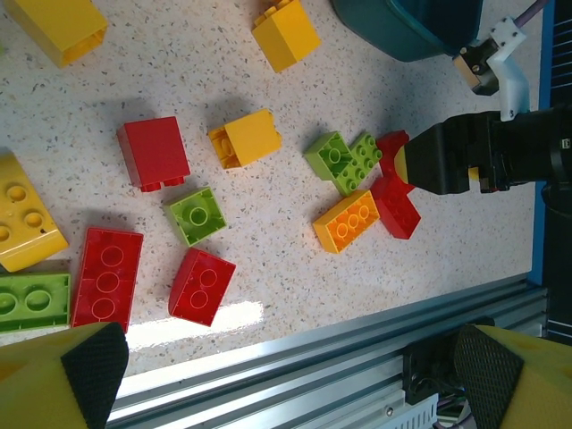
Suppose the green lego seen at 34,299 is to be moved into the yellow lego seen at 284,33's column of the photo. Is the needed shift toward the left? no
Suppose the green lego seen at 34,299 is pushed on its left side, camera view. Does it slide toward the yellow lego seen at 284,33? yes
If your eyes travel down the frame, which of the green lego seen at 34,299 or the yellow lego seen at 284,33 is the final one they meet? the green lego
